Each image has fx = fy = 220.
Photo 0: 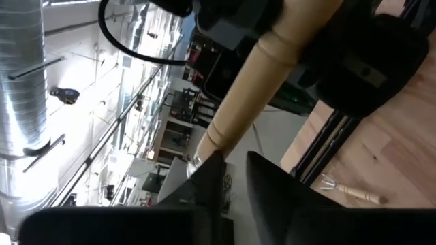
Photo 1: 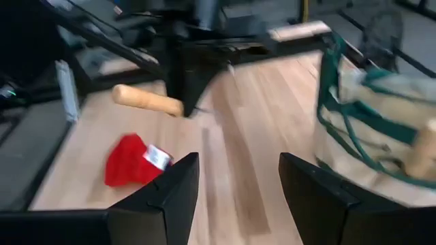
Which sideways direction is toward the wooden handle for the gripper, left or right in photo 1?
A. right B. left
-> B. left
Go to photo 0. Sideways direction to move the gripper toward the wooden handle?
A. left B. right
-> B. right
